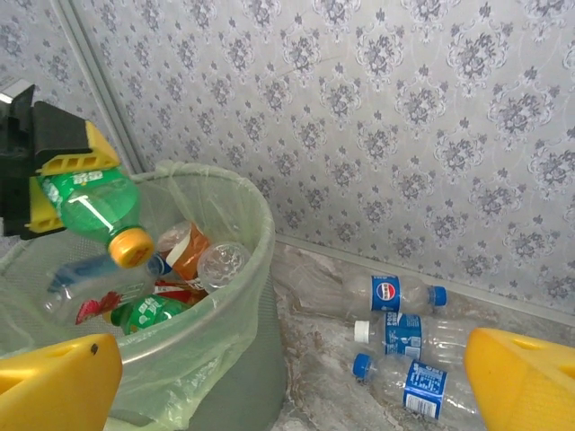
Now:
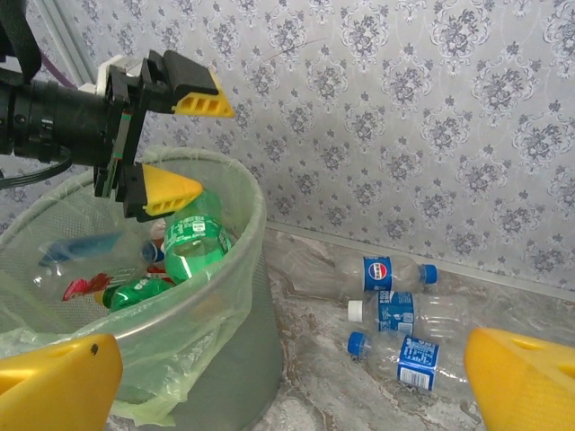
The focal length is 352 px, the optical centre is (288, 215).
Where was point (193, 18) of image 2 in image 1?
[209, 32]
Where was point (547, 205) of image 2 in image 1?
[562, 231]
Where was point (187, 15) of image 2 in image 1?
[203, 30]
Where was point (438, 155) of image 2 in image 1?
[451, 176]
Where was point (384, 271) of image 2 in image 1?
[393, 292]
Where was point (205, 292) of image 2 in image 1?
[210, 319]
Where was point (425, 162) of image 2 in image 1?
[437, 183]
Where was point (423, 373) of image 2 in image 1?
[430, 402]
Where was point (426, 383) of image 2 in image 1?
[432, 412]
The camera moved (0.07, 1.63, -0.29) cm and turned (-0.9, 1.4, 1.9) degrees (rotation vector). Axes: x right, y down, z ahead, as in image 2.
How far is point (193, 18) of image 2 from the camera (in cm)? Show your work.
Same point in image 1: (209, 32)
Lens distortion: small
Corrected for the turn = (209, 32) rotated by (0.9, -1.4, -1.9) degrees = (193, 27)
Parallax in y = 27 - 18 = 9 px, too small to triangulate
Depth ≈ 56.4 cm
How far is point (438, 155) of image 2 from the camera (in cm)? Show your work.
Same point in image 1: (451, 176)
Lens distortion: small
Corrected for the turn = (451, 176) rotated by (0.9, -1.4, -1.9) degrees = (440, 166)
Parallax in y = 166 - 155 = 11 px
Pixels from centre = 166 - 215 = -49 px
Depth = (focal length × move down - pixels from centre × move ahead) / parallax = (352 × 1.63 - (-49) × (-0.29)) / 11 = (573.76 - 14.21) / 11 = 559.55 / 11 = 50.9 cm
